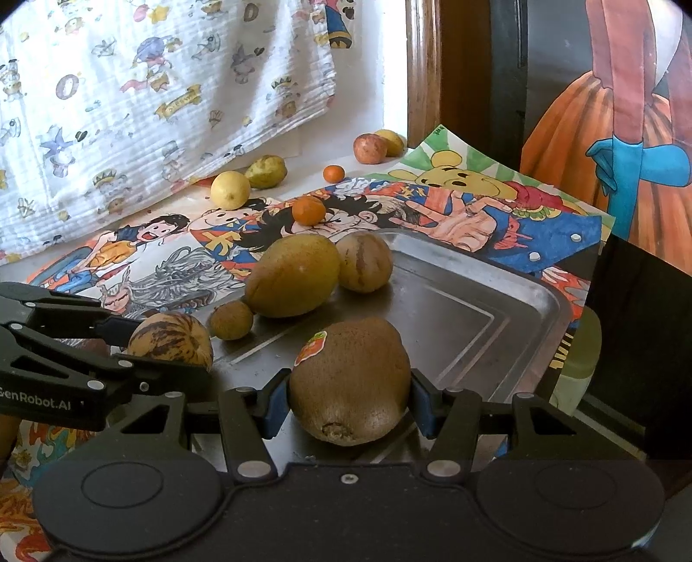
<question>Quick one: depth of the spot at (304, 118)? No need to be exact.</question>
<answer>Approximately 0.49 metres</answer>
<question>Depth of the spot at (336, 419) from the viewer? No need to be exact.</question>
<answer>Approximately 0.11 metres</answer>
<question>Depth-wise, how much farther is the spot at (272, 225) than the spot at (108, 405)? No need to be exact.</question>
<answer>Approximately 0.27 metres</answer>
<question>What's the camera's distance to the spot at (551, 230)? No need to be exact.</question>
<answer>Approximately 0.27 metres</answer>
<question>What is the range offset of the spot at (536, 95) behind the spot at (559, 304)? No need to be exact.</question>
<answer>Approximately 0.33 metres</answer>
